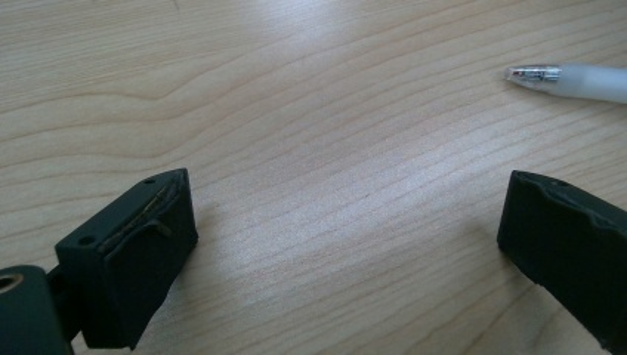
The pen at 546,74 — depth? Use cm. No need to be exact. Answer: 11 cm
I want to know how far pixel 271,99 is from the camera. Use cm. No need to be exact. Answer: 12 cm
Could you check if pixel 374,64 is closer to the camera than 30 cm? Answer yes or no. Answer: Yes
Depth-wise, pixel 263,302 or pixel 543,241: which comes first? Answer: Pixel 543,241
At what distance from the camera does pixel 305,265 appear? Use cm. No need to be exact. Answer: 9 cm
